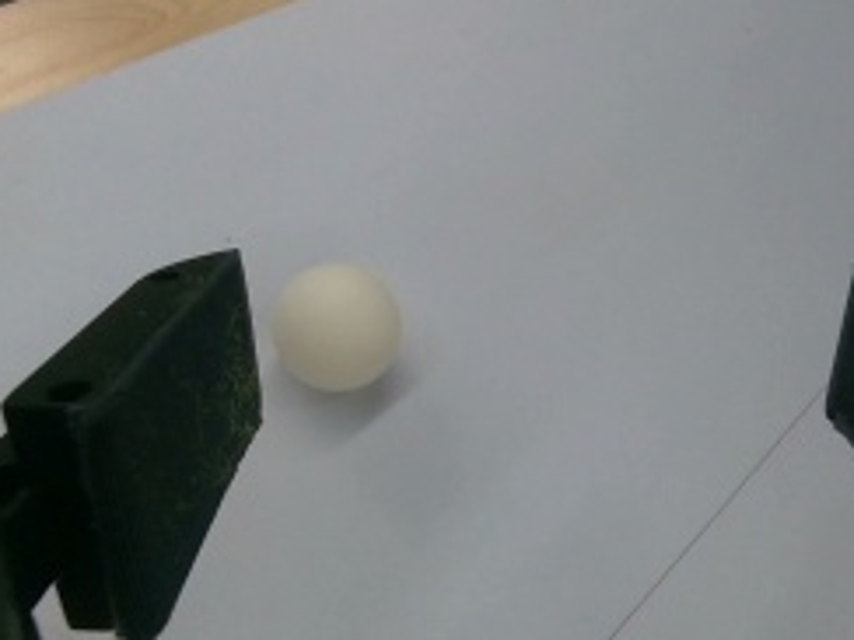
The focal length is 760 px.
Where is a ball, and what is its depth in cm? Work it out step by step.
Position in the image: (337, 323)
Edges: (274, 328), (404, 328)
Span in the image = 404 - 274 = 130 px
True span: about 3.8 cm
Depth = focal length * true span / span in the image = 760 * 3.8 / 130 = 22.2 cm
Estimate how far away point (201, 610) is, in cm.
20.3
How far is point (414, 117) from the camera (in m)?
0.332
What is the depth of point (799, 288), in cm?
30.7
